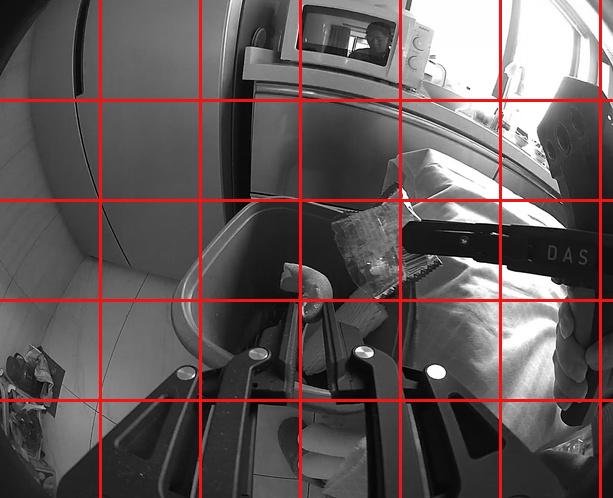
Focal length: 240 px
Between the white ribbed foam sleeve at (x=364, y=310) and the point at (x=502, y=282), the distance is 15.1 cm.
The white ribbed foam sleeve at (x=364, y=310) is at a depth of 25.2 cm.
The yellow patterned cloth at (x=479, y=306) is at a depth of 13.1 cm.
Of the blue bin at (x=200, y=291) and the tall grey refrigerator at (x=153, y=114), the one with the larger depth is the tall grey refrigerator.
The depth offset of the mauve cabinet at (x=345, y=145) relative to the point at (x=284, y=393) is 47.6 cm.
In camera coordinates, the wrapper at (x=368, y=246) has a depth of 14.8 cm.
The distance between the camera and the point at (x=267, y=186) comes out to 64.9 cm.
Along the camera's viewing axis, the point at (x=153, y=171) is 50.8 cm out.
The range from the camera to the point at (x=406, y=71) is 53.1 cm.
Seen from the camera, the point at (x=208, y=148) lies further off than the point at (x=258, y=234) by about 19.9 cm.
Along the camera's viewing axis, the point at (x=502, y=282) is 15.2 cm out.
